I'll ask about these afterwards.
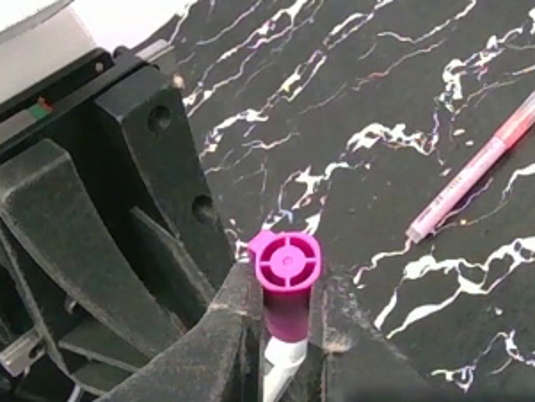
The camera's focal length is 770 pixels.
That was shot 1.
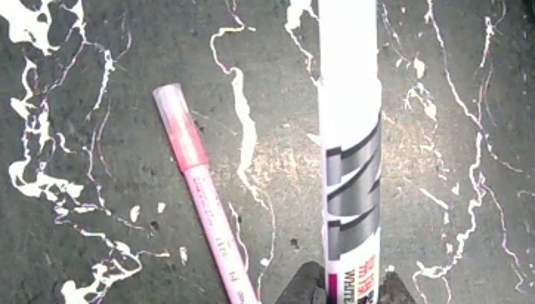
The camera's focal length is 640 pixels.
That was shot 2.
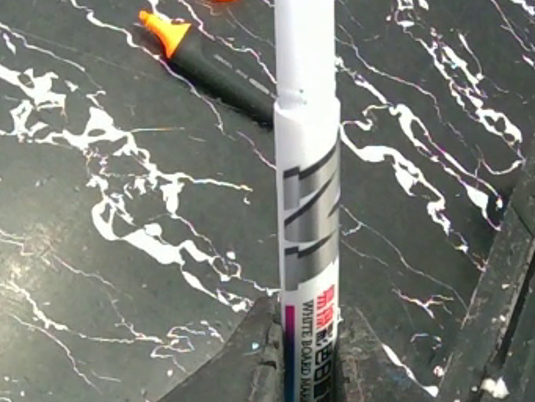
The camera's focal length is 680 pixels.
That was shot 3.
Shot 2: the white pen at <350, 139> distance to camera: 0.100 m
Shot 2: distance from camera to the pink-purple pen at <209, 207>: 0.293 m
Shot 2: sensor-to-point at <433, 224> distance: 0.309 m
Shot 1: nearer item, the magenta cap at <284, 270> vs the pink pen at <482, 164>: The magenta cap
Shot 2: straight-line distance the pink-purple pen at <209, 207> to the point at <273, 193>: 0.032 m
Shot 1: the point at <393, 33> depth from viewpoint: 0.549 m
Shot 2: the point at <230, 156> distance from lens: 0.306 m
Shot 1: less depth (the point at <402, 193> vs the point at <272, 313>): The point at <272, 313>
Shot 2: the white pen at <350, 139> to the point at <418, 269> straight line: 0.222 m
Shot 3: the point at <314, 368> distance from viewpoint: 0.118 m
